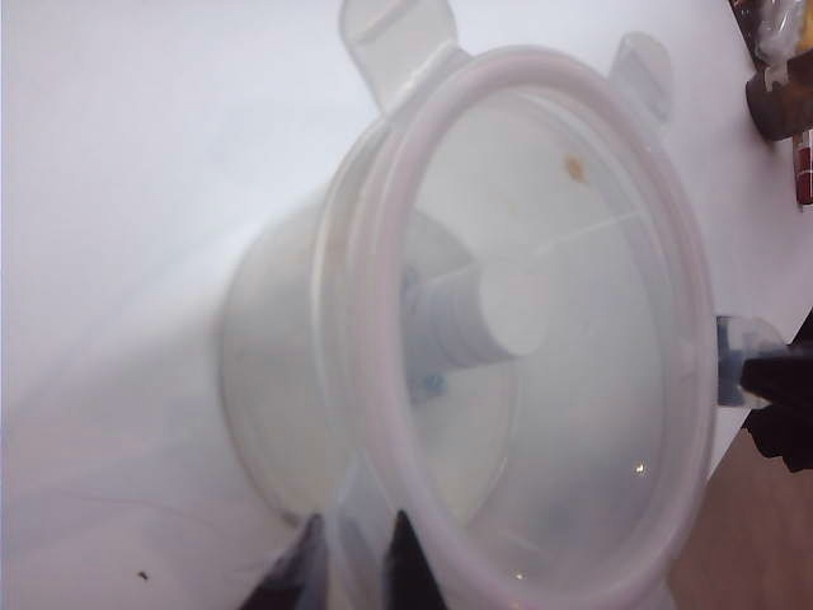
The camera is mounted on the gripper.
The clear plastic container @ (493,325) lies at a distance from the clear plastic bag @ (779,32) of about 0.63 m.
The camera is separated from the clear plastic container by 0.16 m.
